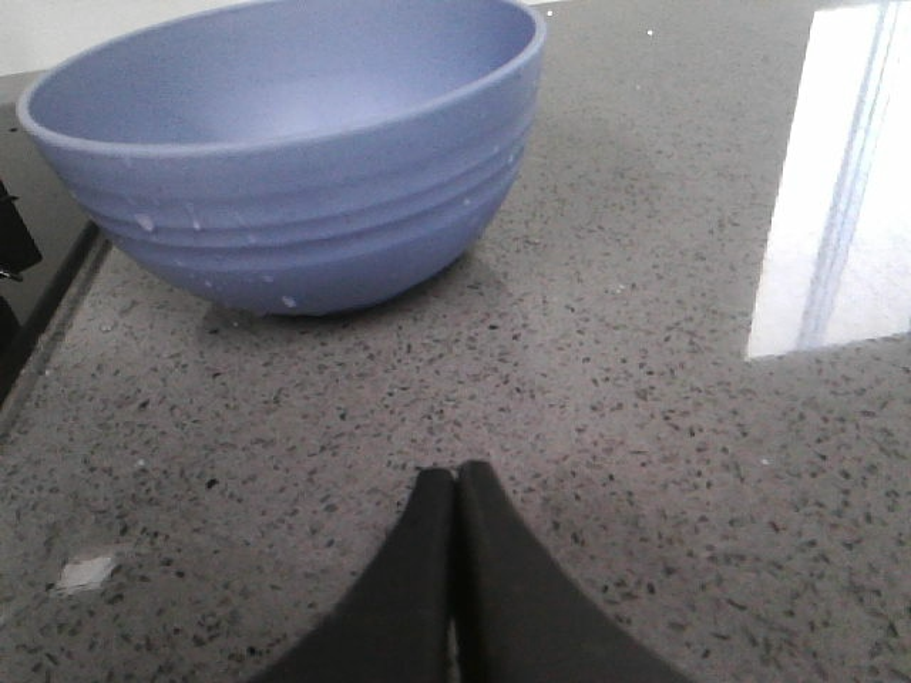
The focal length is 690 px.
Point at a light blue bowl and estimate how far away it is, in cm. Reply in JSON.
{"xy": [292, 150], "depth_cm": 14.9}
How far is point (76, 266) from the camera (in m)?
0.26
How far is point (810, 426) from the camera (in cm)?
16.9
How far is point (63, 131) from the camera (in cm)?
20.0
